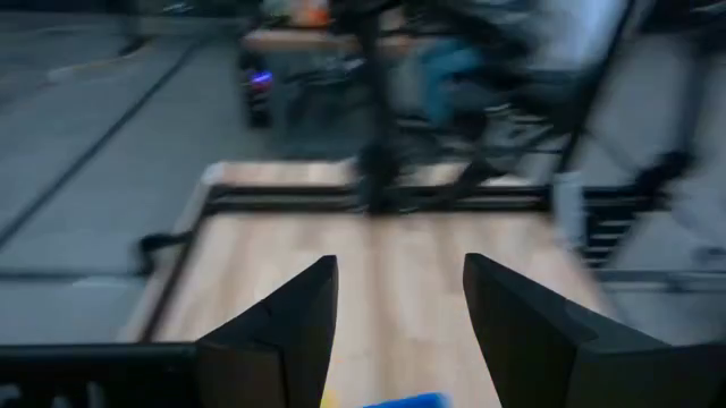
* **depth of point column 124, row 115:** 9.5ft
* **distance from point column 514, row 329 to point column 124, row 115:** 11.6ft
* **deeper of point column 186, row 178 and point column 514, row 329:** point column 186, row 178
